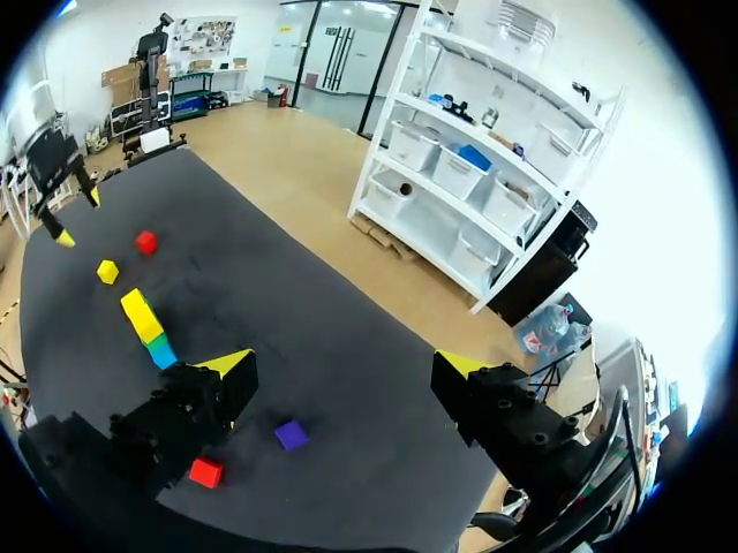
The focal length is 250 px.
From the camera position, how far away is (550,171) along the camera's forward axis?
0.811 metres

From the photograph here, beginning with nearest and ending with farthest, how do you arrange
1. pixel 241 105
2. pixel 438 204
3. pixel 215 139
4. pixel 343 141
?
pixel 438 204 → pixel 215 139 → pixel 343 141 → pixel 241 105

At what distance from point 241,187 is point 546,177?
1.989 metres

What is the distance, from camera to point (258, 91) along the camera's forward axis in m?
3.085

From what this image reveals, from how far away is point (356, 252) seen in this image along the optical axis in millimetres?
1555

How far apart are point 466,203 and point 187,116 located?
10.895 ft

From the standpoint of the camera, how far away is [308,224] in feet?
5.286

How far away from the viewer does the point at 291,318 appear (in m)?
0.358

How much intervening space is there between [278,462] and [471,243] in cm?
149.6

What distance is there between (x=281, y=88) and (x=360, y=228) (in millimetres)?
3120

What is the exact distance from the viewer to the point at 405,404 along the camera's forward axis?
312 millimetres

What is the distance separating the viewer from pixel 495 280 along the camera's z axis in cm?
149.3

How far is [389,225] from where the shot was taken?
1593mm

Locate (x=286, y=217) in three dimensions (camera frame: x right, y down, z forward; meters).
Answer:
(-0.456, -0.352, 1.593)

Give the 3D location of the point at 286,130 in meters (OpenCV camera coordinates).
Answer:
(-0.820, -1.691, 2.559)

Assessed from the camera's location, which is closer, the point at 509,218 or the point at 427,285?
the point at 509,218

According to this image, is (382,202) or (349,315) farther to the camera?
(382,202)

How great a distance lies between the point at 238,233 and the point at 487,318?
1.598 m

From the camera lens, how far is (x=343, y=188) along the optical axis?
6.589 feet

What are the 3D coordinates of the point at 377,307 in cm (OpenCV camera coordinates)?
(4.1, 6.6, 41.7)

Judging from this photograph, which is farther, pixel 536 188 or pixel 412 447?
pixel 536 188

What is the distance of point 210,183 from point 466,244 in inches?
51.58

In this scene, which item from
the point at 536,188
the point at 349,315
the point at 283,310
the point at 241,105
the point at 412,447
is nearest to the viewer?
the point at 412,447
